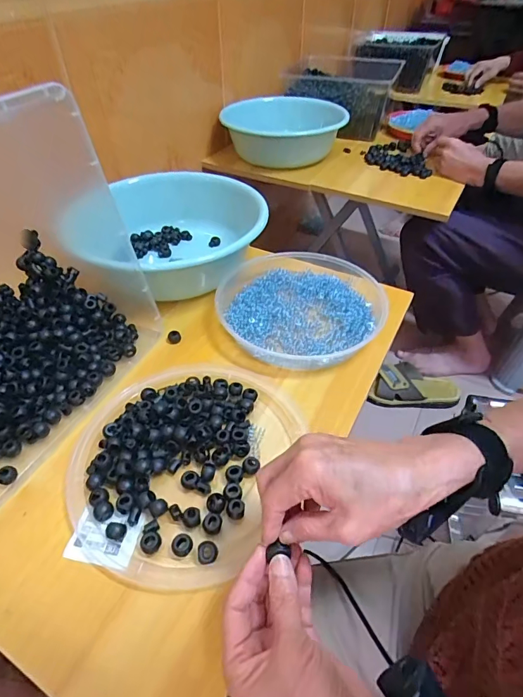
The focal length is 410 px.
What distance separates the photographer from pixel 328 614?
1.445 ft

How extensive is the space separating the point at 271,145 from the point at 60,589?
897 millimetres

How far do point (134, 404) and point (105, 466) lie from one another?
0.08m

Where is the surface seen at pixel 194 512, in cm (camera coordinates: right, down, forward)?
(-6.1, 14.8, 37.4)

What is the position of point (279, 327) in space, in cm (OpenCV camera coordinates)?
(2.4, -2.9, 55.9)

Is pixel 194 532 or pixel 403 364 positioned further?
pixel 403 364

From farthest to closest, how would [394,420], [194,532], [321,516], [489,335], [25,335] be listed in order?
[489,335] → [394,420] → [25,335] → [194,532] → [321,516]

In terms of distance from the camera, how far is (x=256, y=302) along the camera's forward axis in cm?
58.9

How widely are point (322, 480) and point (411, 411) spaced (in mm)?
898

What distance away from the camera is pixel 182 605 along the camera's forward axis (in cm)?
33.6

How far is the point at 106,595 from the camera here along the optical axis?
1.110 feet

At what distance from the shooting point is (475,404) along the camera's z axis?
0.71 metres

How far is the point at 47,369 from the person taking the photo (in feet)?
1.59

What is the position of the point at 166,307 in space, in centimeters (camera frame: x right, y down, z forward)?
(-13.8, -6.0, 58.9)

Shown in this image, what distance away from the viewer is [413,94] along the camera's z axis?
1382 millimetres

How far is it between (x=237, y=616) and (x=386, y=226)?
5.387 feet

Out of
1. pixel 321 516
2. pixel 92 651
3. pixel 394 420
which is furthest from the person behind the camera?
pixel 394 420

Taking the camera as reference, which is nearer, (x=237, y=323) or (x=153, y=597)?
(x=153, y=597)

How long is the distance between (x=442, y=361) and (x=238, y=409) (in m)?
0.90

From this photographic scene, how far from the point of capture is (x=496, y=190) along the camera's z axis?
0.86 metres

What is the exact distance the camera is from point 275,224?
66.58 inches

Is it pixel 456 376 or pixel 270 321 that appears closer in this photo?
pixel 270 321

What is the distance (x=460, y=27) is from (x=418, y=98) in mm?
1199
